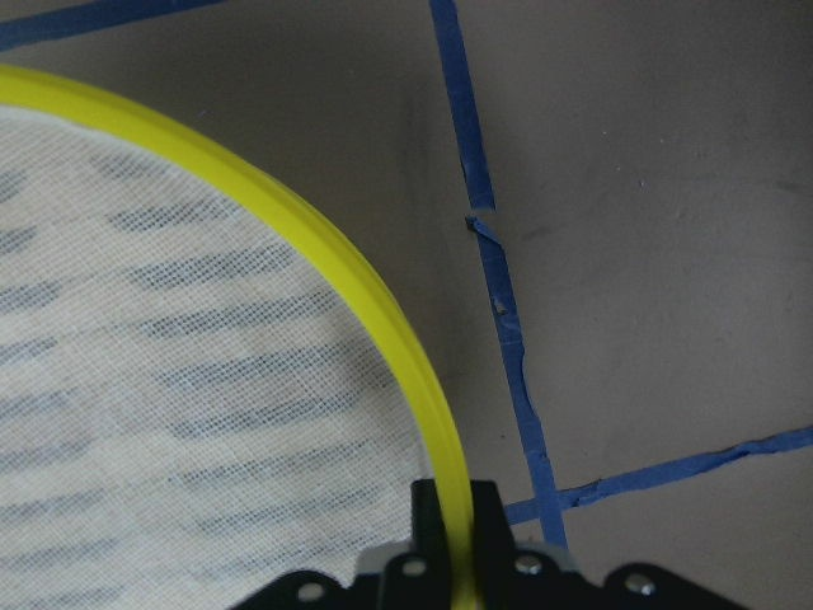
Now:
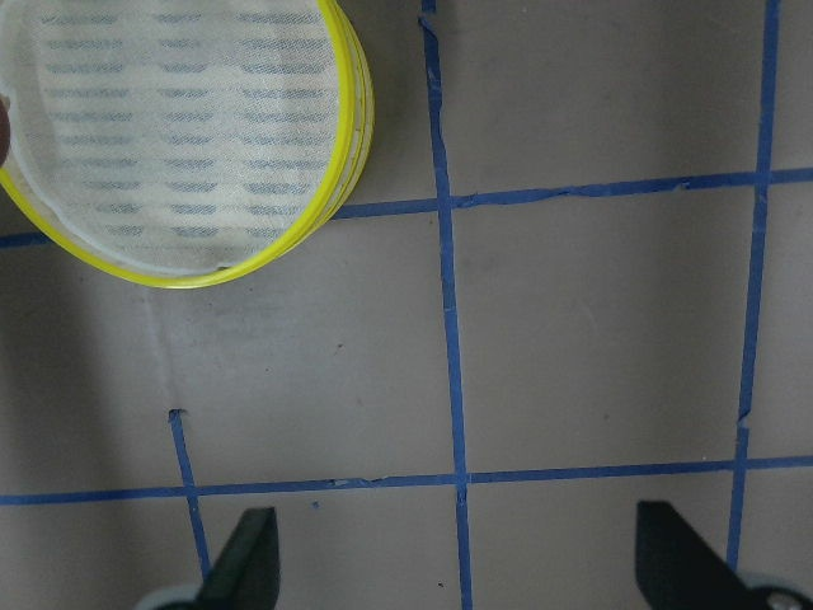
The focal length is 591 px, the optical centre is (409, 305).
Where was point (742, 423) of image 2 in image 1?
out of view
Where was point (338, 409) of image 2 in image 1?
out of view
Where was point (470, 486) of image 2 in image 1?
out of view
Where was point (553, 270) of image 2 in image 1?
[736, 571]
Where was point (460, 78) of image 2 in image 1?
[550, 303]
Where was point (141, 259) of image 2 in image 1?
out of view
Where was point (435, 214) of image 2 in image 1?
[536, 523]
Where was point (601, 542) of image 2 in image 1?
out of view
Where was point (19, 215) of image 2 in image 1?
out of view
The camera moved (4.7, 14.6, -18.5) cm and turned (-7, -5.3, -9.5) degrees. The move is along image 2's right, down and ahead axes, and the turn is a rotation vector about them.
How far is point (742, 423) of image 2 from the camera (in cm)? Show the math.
Match in image 1: out of view, so can't triangulate
Depth by eye ≈ 48.9 cm
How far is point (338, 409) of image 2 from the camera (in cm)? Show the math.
Match in image 1: out of view, so can't triangulate
Depth by eye ≈ 50.5 cm
